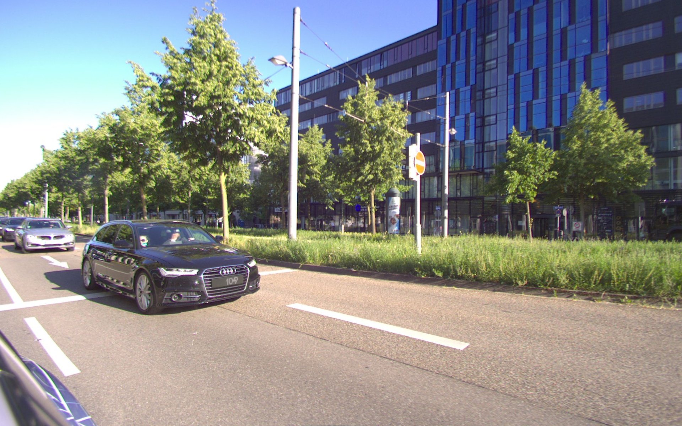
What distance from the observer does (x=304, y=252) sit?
1066 cm

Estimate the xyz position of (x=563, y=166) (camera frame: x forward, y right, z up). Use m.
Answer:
(24.71, 15.88, 3.06)

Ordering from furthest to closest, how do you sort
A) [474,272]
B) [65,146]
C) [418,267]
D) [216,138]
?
1. [65,146]
2. [216,138]
3. [418,267]
4. [474,272]

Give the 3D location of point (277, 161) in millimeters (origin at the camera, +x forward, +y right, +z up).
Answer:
(33546, -5483, 4654)

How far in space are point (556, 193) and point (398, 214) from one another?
13044mm

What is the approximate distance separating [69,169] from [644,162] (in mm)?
49037

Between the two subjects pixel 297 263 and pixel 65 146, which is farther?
pixel 65 146

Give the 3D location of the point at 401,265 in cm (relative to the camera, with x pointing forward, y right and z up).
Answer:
(864, 160, -128)

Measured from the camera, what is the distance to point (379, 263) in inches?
353

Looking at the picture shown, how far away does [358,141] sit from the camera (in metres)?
25.3

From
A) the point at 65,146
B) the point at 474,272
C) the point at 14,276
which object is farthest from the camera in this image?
the point at 65,146

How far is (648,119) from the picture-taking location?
3327 cm

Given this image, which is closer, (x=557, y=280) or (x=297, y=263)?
(x=557, y=280)

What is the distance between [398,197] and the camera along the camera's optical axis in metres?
34.1

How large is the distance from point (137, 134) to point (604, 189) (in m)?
30.6

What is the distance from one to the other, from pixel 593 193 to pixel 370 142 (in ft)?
52.9

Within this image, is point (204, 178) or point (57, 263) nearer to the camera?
point (57, 263)

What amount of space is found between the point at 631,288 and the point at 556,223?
37126 mm

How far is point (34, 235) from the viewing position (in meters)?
15.2

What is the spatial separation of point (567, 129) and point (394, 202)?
14860 millimetres

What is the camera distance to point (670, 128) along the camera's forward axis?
35060mm

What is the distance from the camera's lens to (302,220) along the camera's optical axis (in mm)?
67788

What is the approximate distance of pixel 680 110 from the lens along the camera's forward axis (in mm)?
31751
